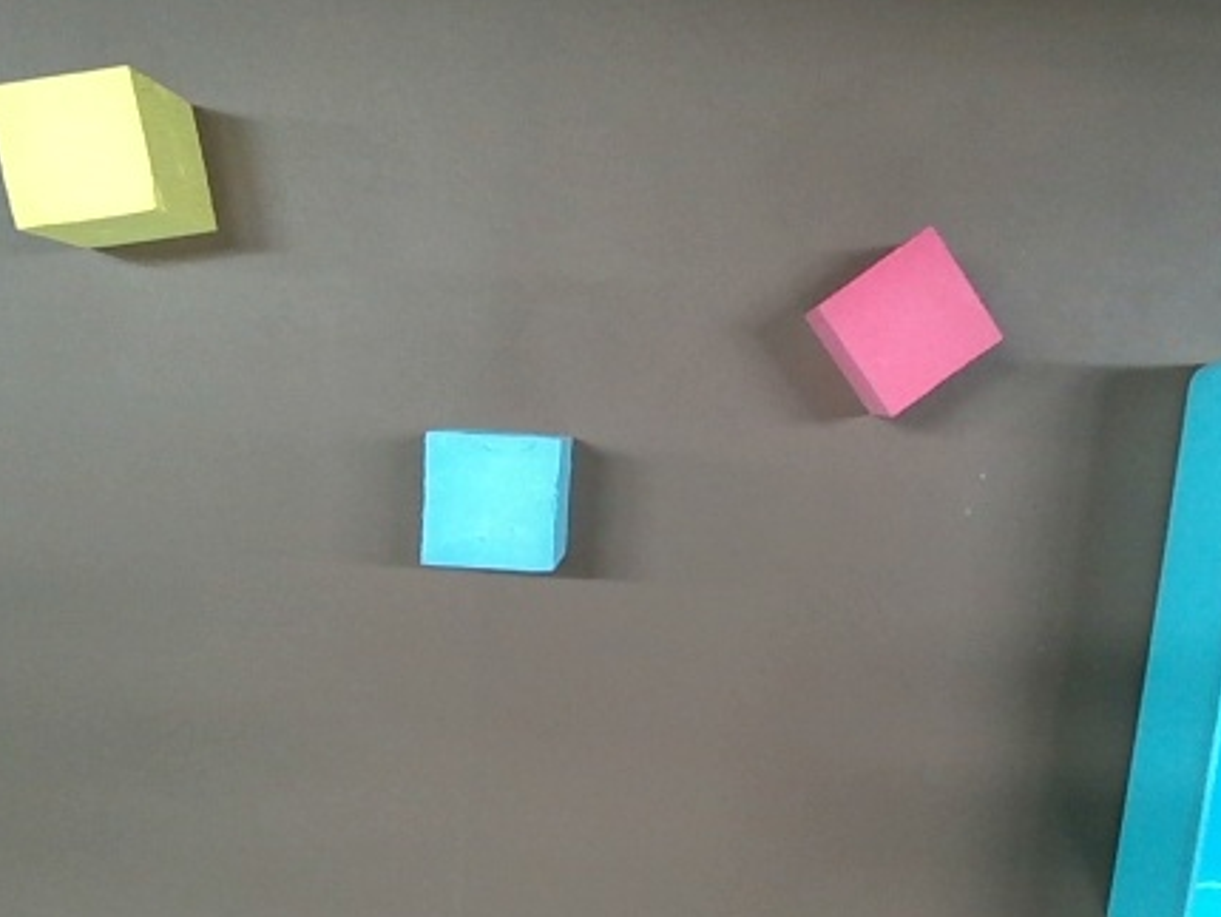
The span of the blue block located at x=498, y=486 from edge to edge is 6.5cm.
